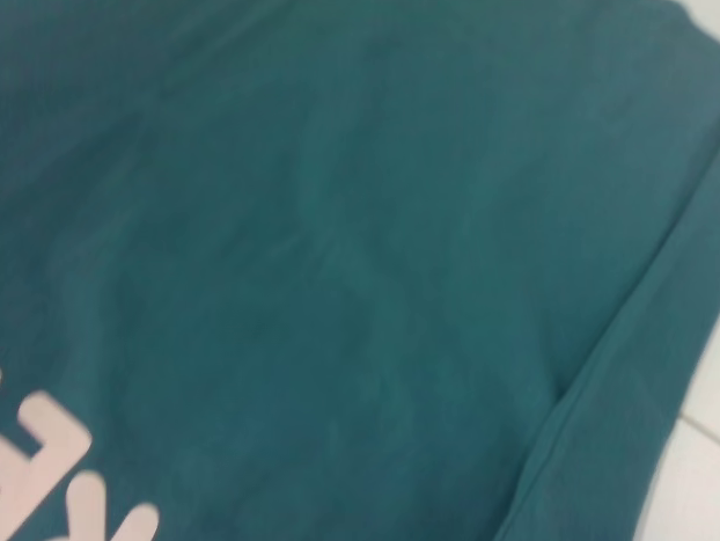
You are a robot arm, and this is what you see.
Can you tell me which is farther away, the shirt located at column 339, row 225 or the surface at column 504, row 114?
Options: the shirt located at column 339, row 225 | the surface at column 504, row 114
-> the surface at column 504, row 114
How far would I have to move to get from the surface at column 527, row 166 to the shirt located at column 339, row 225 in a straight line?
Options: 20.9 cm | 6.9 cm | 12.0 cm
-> 12.0 cm
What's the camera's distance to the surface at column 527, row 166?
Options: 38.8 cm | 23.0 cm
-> 38.8 cm
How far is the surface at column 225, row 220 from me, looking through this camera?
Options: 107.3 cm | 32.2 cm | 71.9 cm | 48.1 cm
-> 32.2 cm
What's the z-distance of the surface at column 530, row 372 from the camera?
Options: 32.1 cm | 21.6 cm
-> 32.1 cm
